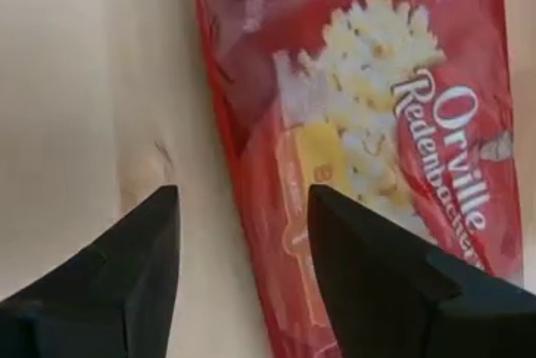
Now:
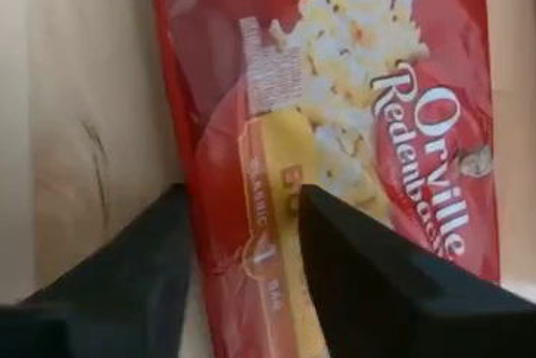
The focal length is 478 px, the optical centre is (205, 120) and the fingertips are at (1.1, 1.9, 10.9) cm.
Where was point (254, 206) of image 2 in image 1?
[291, 199]
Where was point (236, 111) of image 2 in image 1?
[273, 126]
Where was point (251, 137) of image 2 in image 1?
[286, 146]
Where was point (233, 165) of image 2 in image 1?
[272, 169]
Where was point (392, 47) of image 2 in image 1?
[410, 57]
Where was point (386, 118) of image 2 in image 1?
[407, 118]
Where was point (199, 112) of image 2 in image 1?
[242, 130]
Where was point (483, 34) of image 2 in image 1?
[501, 34]
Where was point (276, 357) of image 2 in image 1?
[313, 316]
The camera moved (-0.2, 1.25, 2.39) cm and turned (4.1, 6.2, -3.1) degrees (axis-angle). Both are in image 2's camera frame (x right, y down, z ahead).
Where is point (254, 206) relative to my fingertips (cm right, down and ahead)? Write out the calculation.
Match in image 1: (291, 199)
Lens distortion: small
Without the rotation = (291, 199) rotated by (-4.1, -6.2, 3.1) degrees = (234, 237)
Parallax in y = 237 − 206 = 31 px
Pixels from centre = 237 − 120 = 117 px
Depth = (focal length × move down − pixels from centre × move ahead) / parallax = (478 × 1.25 − 117 × 2.39) / 31 = (597.5 − 279.63) / 31 = 317.87 / 31 = 10.3 cm
Right of the camera = (x − centre x) × depth / focal length = (254 − 205) × 10.3 / 478 = 1.1 cm
Down from the camera = (y − centre y) × depth / focal length = (206 − 120) × 10.3 / 478 = 1.9 cm
From the fingertips = (right, down, depth) − fingertips = (1.1, 1.9, 10.3) − (1.1, 1.9, 10.9) = (0.0, 0.0, -0.6) cm
Between the fingers? yes
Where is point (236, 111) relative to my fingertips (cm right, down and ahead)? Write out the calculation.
Match in image 1: (273, 126)
Lens distortion: small
Without the rotation = (273, 126) rotated by (-4.1, -6.2, 3.1) degrees = (220, 162)
Parallax in y = 162 − 111 = 51 px
Pixels from centre = 162 − 120 = 42 px
Depth = (focal length × move down − pixels from centre × move ahead) / parallax = (478 × 1.25 − 42 × 2.39) / 51 = (597.5 − 100.38) / 51 = 497.12 / 51 = 9.7 cm
Right of the camera = (x − centre x) × depth / focal length = (236 − 205) × 9.7 / 478 = 0.6 cm
Down from the camera = (y − centre y) × depth / focal length = (111 − 120) × 9.7 / 478 = -0.2 cm
From the fingertips = (right, down, depth) − fingertips = (0.6, -0.2, 9.7) − (1.1, 1.9, 10.9) = (-0.5, -2.1, -1.2) cm
Between the fingers? no
